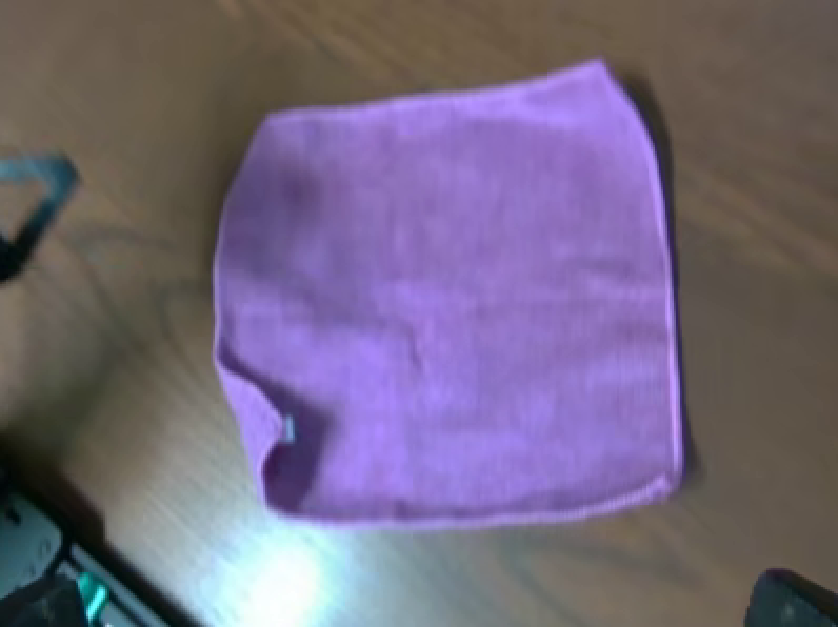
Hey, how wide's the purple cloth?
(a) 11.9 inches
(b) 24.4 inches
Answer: a
